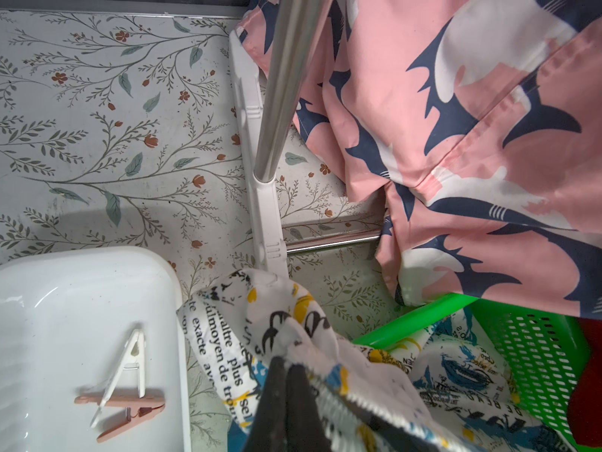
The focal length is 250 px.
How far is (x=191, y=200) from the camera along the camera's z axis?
0.30 metres

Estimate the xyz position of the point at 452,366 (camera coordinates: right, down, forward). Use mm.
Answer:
(155, 135, 272)

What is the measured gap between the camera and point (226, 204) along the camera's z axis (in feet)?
1.02

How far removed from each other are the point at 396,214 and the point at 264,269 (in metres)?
0.17

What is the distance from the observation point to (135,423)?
23.0 cm

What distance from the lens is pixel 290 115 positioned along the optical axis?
0.556 feet

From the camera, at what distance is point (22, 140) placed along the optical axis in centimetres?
26.1

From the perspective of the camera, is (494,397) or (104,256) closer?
(104,256)

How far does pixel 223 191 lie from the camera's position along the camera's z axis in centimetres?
31.2

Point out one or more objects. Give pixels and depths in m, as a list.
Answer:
- white tray (59,258): 0.197 m

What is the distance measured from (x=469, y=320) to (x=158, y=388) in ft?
1.21

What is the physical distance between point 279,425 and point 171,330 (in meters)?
0.25

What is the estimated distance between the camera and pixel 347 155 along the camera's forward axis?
0.27 meters

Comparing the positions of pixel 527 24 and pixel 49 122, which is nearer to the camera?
pixel 527 24

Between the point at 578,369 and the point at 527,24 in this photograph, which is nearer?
the point at 527,24

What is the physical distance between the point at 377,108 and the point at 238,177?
180 mm

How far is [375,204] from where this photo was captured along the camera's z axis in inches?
14.29

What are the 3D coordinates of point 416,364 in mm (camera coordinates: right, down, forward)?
(115, 130, 263)
